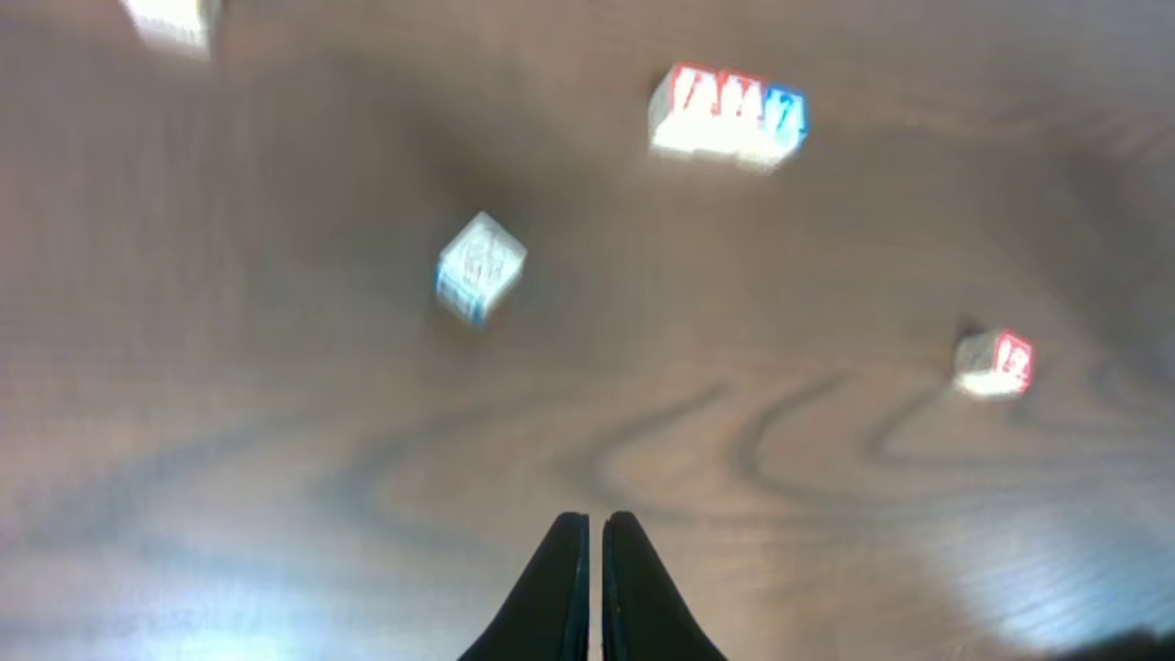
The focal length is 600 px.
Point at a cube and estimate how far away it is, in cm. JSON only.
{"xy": [480, 267], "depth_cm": 27.6}
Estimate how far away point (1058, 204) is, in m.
0.483
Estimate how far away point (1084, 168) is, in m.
0.506
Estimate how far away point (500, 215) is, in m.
0.317
